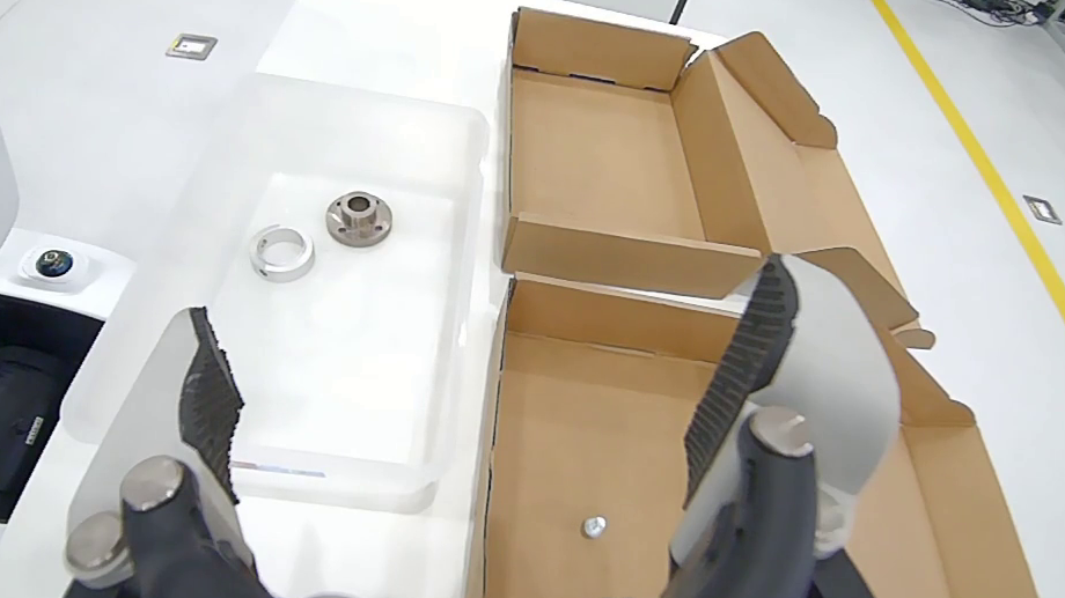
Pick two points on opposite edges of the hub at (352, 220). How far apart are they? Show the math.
True size ≈ 5.5 cm
Opposite edges: (325, 220), (391, 220)
Size in the image = 391 − 325 = 66 px
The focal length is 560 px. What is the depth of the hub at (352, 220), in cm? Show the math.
Depth = focal length × true size ÷ size in the image = 560 × 5.5 ÷ 66 = 46.7 cm
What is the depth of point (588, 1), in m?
1.02
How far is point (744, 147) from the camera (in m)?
0.55
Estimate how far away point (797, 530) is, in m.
0.07
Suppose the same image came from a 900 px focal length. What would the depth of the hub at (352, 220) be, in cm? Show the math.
Depth = focal length × true size ÷ size in the image = 900 × 5.5 ÷ 66 = 75.0 cm
